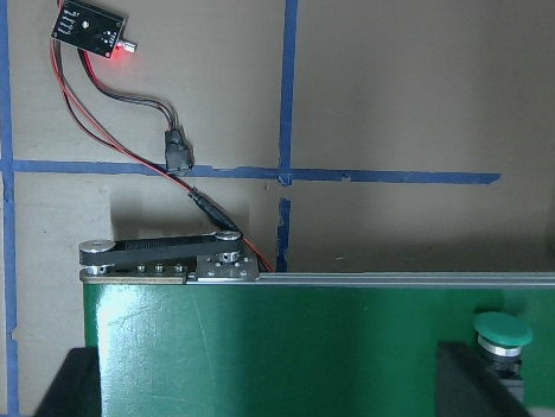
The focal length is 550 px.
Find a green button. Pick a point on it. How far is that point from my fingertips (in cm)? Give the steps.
Where the fingertips would meet: at (262, 356), depth ≈ 16.0 cm
Green button: at (499, 328), depth ≈ 41.6 cm
Forward = object depth − fingertip depth = 41.6 − 16.0 = 25.6 cm
Right of the fingertips ≈ 20.0 cm
Down from the fingertips ≈ 7.1 cm
Distance = √(forward² + right² + down²) = √(25.6² + 20.0² + 7.1²) = 33.3 cm
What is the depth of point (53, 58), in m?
0.463
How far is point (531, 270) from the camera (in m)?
0.488
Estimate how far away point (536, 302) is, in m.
0.417
